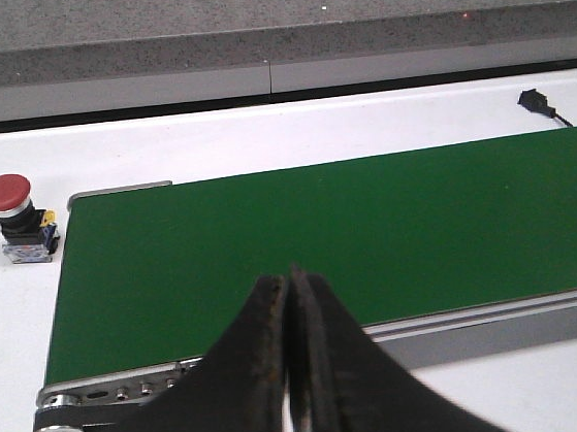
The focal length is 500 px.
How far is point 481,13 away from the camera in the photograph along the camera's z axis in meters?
0.54

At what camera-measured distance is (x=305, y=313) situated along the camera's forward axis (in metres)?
0.10

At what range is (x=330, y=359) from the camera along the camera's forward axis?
0.08 metres

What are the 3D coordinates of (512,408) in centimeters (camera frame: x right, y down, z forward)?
(14.8, 12.7, 34.5)

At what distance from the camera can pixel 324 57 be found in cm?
55.2

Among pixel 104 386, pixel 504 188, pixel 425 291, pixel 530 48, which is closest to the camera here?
pixel 104 386

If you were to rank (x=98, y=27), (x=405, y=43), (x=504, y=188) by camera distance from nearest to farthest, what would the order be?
(x=504, y=188) → (x=98, y=27) → (x=405, y=43)

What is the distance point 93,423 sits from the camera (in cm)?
28.4

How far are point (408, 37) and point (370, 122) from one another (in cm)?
9.9

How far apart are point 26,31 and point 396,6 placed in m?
0.39

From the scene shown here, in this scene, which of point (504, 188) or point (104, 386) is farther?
point (504, 188)

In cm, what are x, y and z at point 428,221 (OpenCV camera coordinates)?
(10.2, 0.4, 37.1)

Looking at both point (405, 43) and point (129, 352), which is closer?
point (129, 352)

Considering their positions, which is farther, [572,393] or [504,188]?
[504,188]

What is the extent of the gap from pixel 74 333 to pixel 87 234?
3.16 inches

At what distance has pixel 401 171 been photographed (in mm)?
405

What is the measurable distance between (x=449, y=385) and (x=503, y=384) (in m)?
0.04

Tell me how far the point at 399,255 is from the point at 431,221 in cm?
4.1

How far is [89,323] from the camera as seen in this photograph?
321 millimetres

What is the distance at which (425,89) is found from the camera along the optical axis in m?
0.60

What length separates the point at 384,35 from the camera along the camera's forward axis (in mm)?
538

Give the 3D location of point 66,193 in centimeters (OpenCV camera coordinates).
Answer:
(-21.5, -2.2, 49.2)

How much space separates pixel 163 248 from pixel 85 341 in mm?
79
